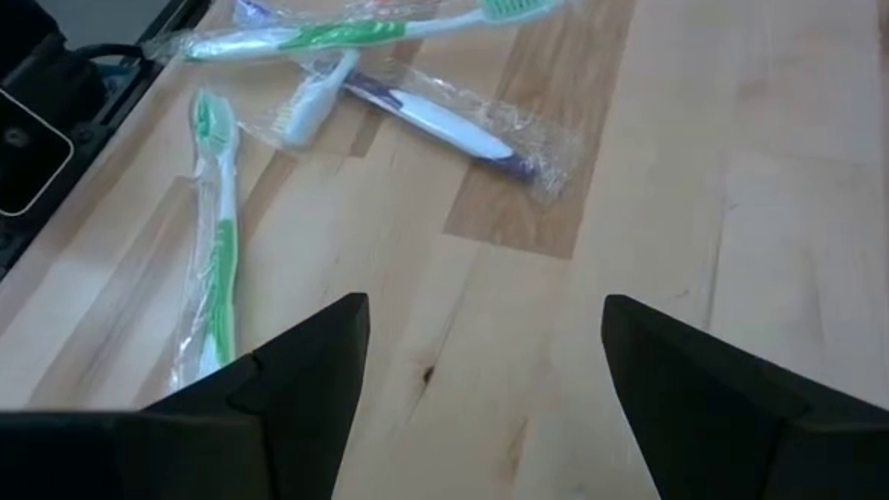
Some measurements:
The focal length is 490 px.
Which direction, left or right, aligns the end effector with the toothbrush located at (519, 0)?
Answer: right
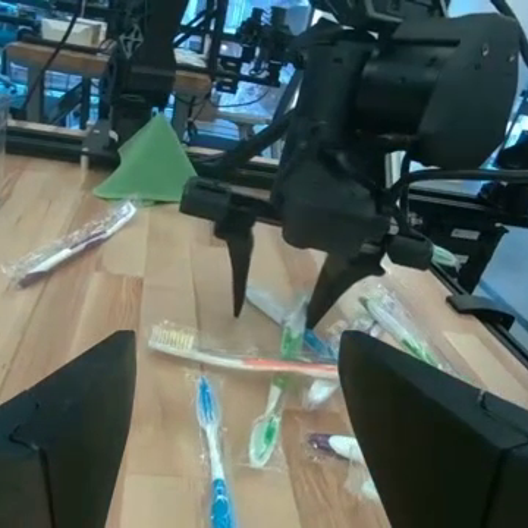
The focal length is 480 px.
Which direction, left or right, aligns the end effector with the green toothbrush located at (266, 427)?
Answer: right
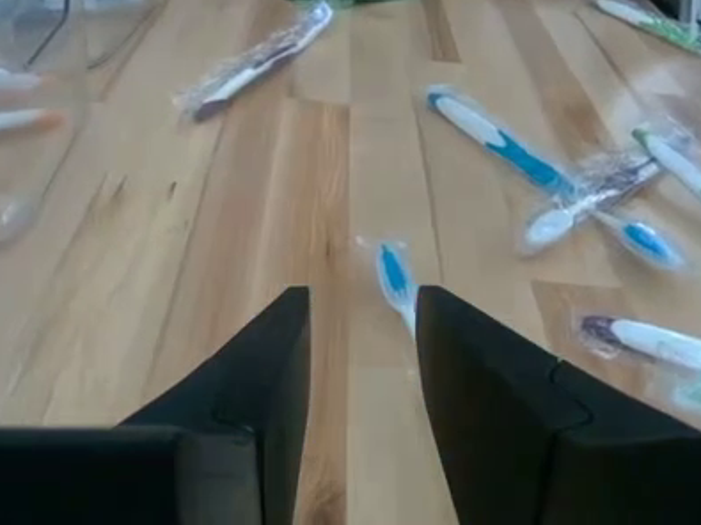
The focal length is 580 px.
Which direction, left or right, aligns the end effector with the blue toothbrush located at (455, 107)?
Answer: right
